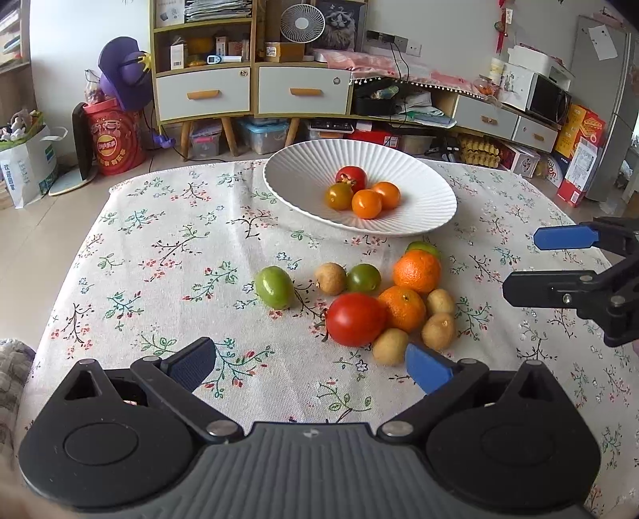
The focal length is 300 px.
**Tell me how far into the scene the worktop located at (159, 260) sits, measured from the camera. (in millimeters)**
249

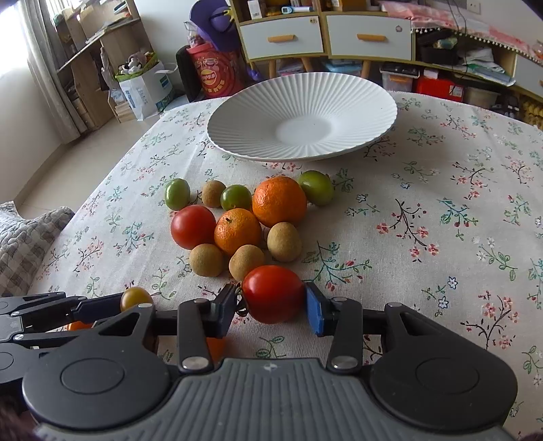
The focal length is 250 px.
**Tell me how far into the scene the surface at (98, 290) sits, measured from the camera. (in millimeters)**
204

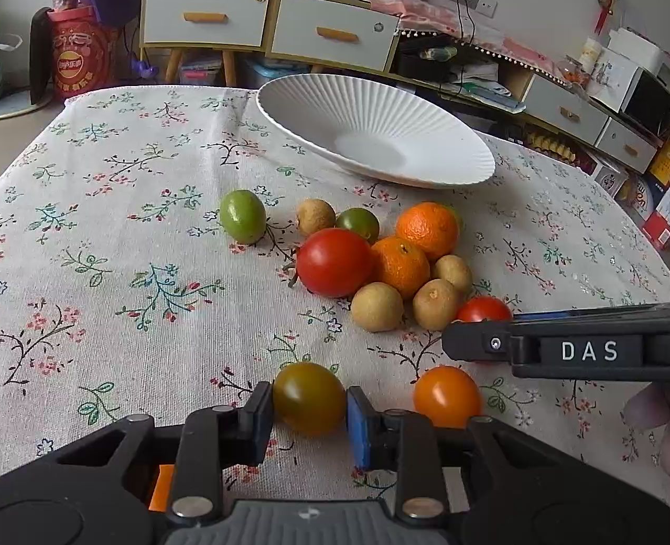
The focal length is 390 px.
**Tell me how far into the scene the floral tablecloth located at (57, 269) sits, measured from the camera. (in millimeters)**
175

